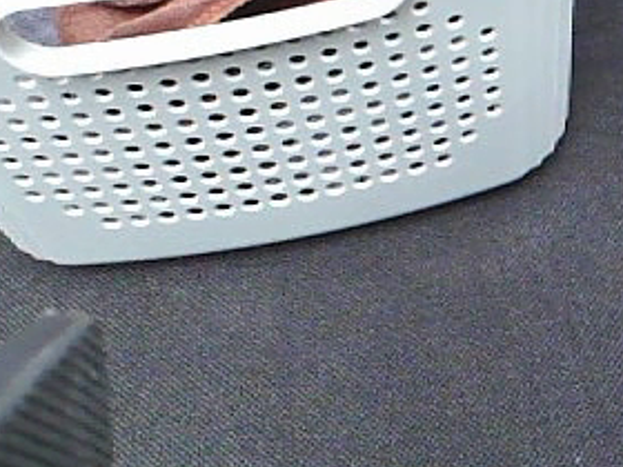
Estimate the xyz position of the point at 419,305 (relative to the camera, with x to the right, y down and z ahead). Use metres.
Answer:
(0.040, 0.027, 0.414)

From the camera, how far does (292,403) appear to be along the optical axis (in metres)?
0.40

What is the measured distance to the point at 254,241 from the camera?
1.416ft

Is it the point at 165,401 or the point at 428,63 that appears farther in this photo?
the point at 165,401

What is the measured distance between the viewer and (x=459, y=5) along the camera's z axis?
337mm

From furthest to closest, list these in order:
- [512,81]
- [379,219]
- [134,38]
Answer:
[379,219], [512,81], [134,38]

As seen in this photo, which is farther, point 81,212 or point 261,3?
point 81,212

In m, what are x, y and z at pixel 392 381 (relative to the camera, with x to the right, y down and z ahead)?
(0.029, 0.052, 0.400)

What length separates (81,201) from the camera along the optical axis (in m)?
0.40

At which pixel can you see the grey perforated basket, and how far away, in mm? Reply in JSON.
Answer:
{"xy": [279, 116], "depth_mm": 368}

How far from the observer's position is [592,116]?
447mm

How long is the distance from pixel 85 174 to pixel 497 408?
0.538 ft

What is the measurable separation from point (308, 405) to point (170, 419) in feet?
0.16

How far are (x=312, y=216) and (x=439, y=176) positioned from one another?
51 mm

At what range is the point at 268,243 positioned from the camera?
441 mm

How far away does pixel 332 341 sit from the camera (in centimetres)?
41.3

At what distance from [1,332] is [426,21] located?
0.21 metres

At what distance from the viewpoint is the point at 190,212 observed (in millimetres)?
412
